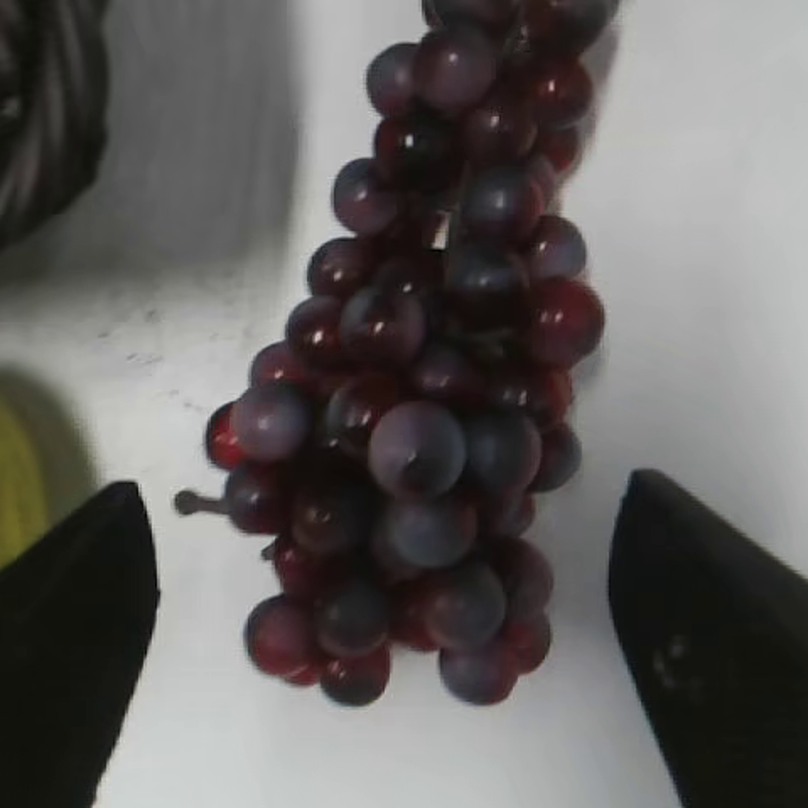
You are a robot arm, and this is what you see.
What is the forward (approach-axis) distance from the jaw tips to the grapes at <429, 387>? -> 0.045 metres
